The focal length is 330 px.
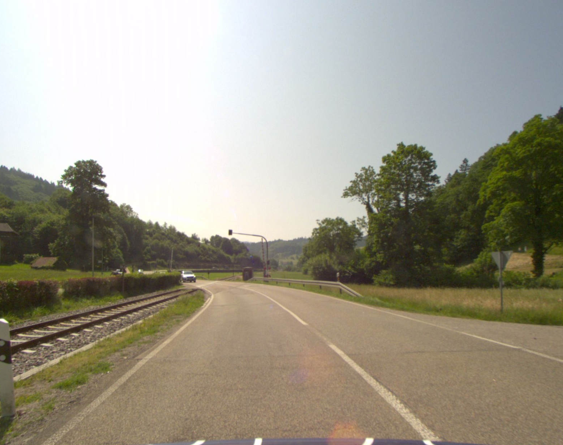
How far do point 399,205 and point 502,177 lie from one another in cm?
1391

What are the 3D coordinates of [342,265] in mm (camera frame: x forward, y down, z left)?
(52200, 7012, -9415)

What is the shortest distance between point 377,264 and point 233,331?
44.9 m

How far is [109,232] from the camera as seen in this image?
255 feet

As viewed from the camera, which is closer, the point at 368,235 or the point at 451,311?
the point at 451,311

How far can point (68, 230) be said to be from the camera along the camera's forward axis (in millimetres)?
76263

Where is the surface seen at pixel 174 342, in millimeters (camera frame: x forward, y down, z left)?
(7426, 2870, 2598)

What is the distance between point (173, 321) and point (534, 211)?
148 ft

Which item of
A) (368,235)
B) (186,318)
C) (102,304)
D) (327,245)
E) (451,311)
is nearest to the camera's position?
(186,318)

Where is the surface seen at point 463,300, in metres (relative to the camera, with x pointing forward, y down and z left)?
(14.98, 3.54, -8.11)

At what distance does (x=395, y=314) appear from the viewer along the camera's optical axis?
35.5 ft

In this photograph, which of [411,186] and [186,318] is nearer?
[186,318]

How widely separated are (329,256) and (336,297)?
3542 centimetres

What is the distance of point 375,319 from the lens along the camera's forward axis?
9.88 metres

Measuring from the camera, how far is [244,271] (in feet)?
186

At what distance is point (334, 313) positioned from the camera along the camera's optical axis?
36.5ft

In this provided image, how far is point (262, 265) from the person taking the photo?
4034 centimetres

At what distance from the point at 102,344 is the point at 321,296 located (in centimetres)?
1179

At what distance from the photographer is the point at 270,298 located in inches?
666

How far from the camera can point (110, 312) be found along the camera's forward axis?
46.6 feet

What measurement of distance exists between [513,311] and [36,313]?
18514 millimetres

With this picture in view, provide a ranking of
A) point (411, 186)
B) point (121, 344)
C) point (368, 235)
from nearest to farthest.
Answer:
1. point (121, 344)
2. point (411, 186)
3. point (368, 235)

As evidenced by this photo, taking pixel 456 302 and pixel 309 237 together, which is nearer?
pixel 456 302
